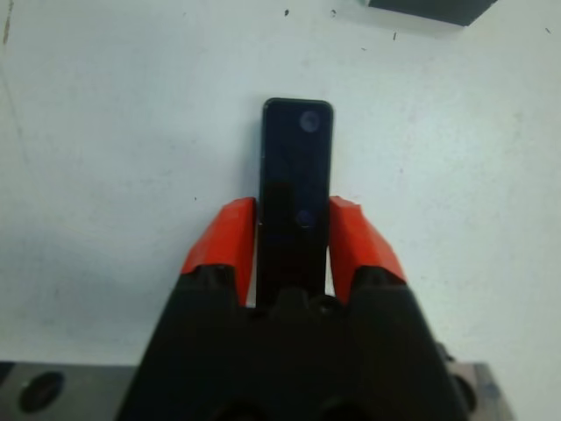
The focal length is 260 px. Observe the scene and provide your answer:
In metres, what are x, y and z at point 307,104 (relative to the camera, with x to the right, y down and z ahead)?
(0.007, -0.046, 0.099)

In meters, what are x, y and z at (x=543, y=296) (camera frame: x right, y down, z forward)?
(0.122, 0.033, 0.123)

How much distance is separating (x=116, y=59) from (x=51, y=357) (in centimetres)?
12.9

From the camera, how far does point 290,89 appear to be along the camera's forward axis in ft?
0.351

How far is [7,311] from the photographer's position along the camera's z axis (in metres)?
0.108

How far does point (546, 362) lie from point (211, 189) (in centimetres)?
18.2

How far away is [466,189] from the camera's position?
0.379 feet

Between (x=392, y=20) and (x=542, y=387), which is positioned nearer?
(x=392, y=20)

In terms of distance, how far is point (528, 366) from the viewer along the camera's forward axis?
0.126 m

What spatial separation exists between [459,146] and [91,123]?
15.4 centimetres

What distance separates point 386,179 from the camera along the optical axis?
0.370ft

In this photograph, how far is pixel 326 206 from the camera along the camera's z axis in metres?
0.104

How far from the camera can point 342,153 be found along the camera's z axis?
11.1 centimetres

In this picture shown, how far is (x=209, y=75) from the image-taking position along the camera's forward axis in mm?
105

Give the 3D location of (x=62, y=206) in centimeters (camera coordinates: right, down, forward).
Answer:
(-9.3, -0.8, 10.6)

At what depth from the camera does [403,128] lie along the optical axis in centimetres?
11.1

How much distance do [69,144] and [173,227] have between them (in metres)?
0.052

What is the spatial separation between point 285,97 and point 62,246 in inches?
4.36

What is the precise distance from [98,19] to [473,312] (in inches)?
8.00

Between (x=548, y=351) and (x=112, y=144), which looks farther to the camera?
(x=548, y=351)
